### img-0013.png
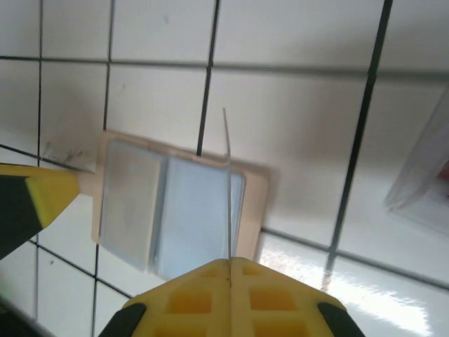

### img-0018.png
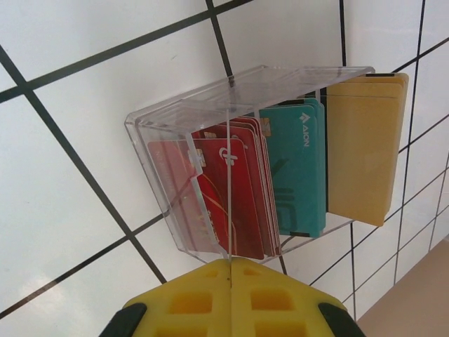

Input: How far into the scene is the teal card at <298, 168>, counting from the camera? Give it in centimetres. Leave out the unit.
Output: 14.9
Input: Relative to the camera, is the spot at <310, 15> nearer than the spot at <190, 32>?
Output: No.
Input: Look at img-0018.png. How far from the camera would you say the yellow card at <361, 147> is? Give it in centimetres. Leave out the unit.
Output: 15.1
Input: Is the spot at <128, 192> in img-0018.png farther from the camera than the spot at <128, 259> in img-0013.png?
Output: No.
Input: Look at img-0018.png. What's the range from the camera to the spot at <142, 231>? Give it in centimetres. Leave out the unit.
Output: 17.9
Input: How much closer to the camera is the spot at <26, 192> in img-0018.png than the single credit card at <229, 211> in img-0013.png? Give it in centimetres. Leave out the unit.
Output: 4.6
